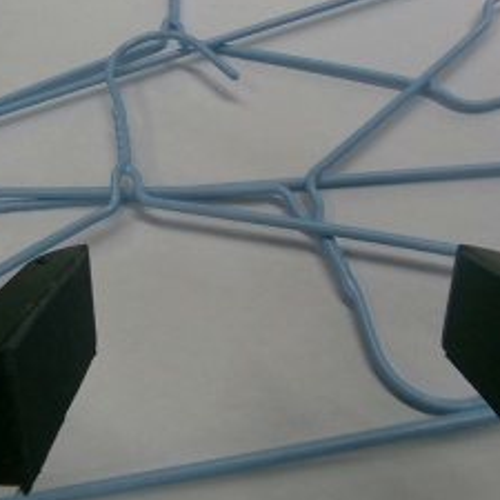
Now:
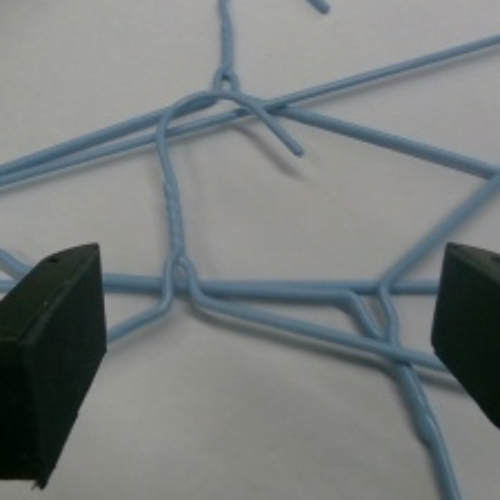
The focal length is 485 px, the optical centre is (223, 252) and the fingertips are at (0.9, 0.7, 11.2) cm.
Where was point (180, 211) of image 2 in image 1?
[128, 132]
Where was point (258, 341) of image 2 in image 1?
[198, 231]
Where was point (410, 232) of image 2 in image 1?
[334, 137]
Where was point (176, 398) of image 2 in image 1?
[123, 283]
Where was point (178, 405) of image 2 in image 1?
[126, 289]
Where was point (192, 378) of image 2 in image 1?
[137, 266]
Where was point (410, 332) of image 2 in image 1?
[335, 215]
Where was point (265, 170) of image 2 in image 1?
[207, 98]
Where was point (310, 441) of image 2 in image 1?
[244, 310]
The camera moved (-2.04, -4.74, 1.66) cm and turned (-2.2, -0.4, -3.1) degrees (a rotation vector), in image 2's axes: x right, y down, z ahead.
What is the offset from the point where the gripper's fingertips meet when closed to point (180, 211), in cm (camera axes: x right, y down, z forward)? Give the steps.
Same point in image 1: (128, 132)
Lens distortion: small
Corrected for the turn = (128, 132) rotated by (2.2, 0.4, 3.1) degrees = (138, 107)
Parallax in y = 107 - 211 = -104 px
Pixels from centre = 107 - 252 = -145 px
Depth = (focal length * move down - pixels from centre * move ahead) / parallax = (485 * (-4.74) - (-145) * 1.66) / (-104) = (-2298.9 - (-240.7)) / (-104) = -2058.2 / (-104) = 19.8 cm
Right of the camera = (x - centre x) * depth / focal length = (180 - 223) * 19.8 / 485 = -1.8 cm
Down from the camera = (y - centre y) * depth / focal length = (211 - 252) * 19.8 / 485 = -1.7 cm
From the fingertips = (right, down, depth) - fingertips = (-1.8, -1.7, 19.8) - (0.9, 0.7, 11.2) = (-2.7, -2.4, 8.6) cm
Is that point where the fingertips would close? no
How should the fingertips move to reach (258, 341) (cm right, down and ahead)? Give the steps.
Same point in image 1: (198, 231)
Lens distortion: small
Corrected for the turn = (198, 231) rotated by (2.2, 0.4, 3.1) degrees = (203, 211)
Parallax in y = 211 - 341 = -130 px
Pixels from centre = 211 - 252 = -41 px
Depth = (focal length * move down - pixels from centre * move ahead) / parallax = (485 * (-4.74) - (-41) * 1.66) / (-130) = (-2298.9 - (-68.06)) / (-130) = -2230.84 / (-130) = 17.2 cm
Right of the camera = (x - centre x) * depth / focal length = (258 - 223) * 17.2 / 485 = 1.2 cm
Down from the camera = (y - centre y) * depth / focal length = (341 - 252) * 17.2 / 485 = 3.2 cm
From the fingertips = (right, down, depth) - fingertips = (1.2, 3.2, 17.2) - (0.9, 0.7, 11.2) = (0.3, 2.5, 6.0) cm
Is that point where the fingertips would close? no
